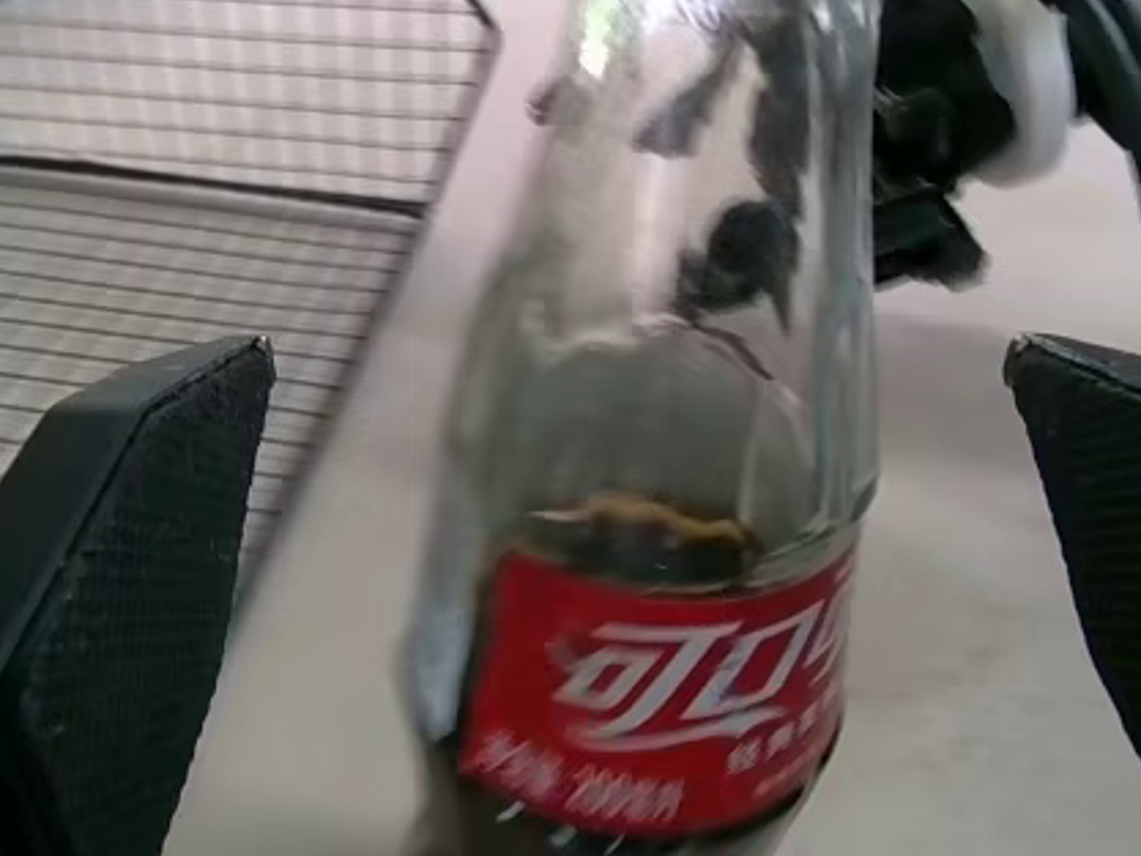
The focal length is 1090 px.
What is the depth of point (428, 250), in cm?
36.6
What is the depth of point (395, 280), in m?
0.349
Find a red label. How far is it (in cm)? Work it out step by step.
Location: (633, 715)
Endpoints: (474, 697), (840, 694)
Span in the image = sqrt((840 - 474)**2 + (697 - 694)**2) = 366 px
Physical span ~ 3.9 cm
Depth = focal length * physical span / span in the image = 1090 * 3.9 / 366 = 11.6 cm
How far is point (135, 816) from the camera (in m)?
0.066
